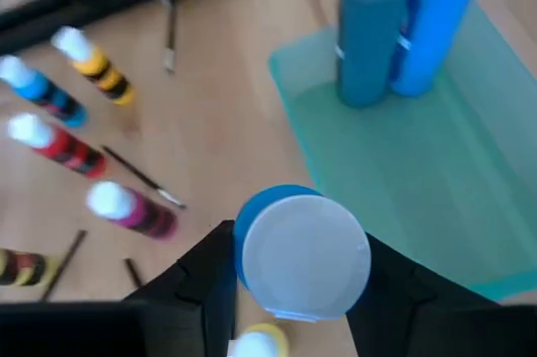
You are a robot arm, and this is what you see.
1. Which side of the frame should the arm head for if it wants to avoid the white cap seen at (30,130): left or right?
right
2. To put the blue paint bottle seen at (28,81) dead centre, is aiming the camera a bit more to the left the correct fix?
yes
